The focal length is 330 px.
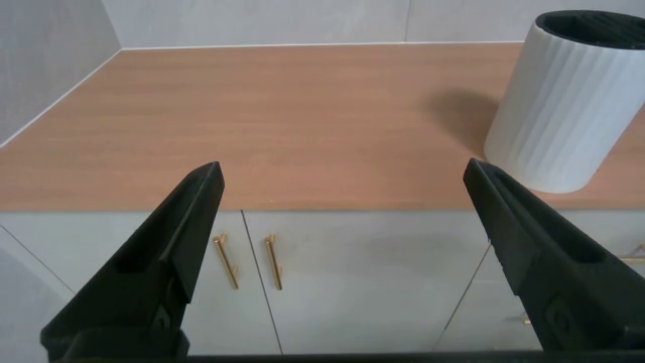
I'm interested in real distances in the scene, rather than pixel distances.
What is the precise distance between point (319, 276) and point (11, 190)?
1.701ft

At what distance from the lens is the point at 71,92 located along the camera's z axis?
2.404ft

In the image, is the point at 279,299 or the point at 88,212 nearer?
the point at 88,212

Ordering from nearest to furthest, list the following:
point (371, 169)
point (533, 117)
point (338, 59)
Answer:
point (533, 117) → point (371, 169) → point (338, 59)

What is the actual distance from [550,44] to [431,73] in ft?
1.38

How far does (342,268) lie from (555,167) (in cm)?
36.4

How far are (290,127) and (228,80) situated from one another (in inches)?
10.43

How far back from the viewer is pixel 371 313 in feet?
2.44

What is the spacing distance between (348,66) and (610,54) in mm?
553

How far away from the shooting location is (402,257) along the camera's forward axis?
1.855 ft

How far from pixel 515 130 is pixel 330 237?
1.000ft

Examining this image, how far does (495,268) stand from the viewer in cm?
59.5

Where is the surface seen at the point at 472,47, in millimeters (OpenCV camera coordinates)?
(415, -376, 878)

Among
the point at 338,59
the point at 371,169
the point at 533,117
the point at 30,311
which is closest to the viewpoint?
the point at 533,117

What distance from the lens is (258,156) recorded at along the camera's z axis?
535 millimetres

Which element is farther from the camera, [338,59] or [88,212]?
[338,59]

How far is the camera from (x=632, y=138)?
55.9 cm

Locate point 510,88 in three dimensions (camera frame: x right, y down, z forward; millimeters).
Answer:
(255, -131, 431)

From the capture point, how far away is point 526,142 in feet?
1.40

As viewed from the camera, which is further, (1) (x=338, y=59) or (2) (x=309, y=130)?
(1) (x=338, y=59)

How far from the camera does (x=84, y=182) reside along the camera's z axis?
503mm

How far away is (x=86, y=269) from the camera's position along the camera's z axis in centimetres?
61.3

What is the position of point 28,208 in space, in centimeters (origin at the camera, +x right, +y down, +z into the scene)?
(-43.0, 3.3, 47.4)
